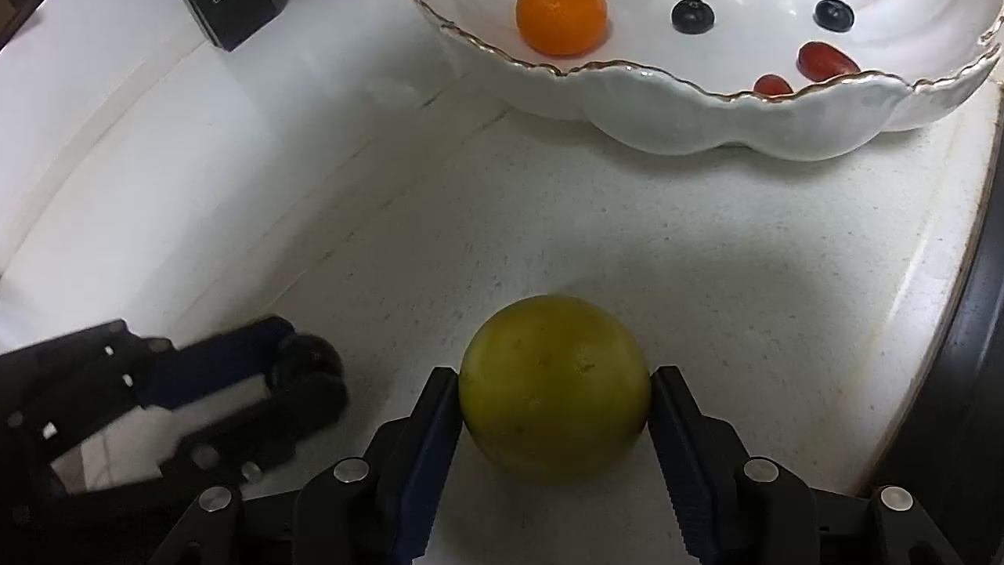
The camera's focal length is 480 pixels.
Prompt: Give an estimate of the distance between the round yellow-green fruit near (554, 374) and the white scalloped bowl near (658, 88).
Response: 71 mm

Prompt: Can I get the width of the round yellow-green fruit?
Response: 44 mm

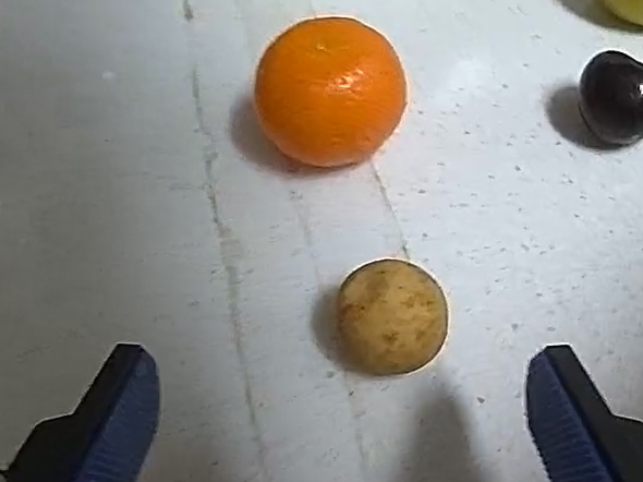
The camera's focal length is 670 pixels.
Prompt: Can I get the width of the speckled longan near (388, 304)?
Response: 25 mm

